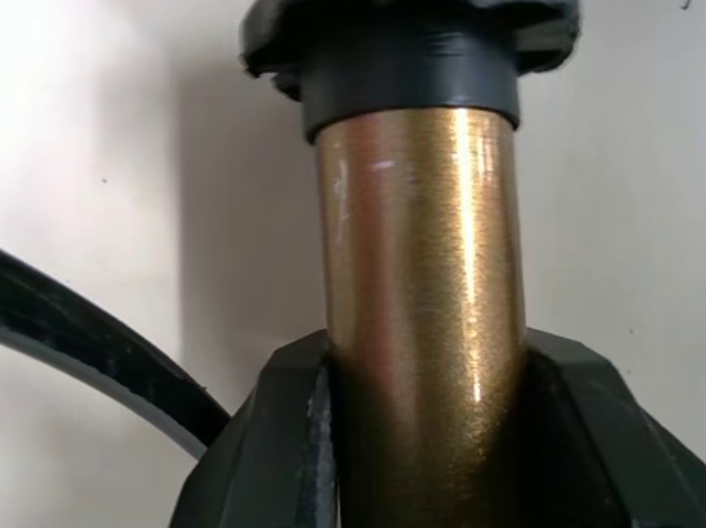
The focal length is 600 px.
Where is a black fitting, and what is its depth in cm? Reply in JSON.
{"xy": [400, 17], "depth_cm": 6.9}
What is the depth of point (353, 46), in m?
0.07
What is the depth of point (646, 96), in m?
0.11
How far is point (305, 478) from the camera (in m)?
0.06
